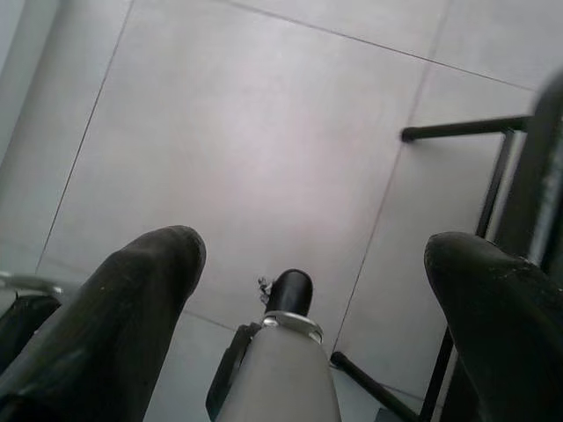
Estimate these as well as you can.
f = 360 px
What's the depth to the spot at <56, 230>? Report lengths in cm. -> 67.9 centimetres
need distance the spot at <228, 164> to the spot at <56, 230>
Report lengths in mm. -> 355 millimetres
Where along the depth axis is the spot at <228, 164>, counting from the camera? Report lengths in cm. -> 66.0 centimetres
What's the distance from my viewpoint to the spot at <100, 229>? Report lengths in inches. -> 26.4 inches
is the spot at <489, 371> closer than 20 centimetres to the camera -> yes
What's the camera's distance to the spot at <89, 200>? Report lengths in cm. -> 67.6 centimetres
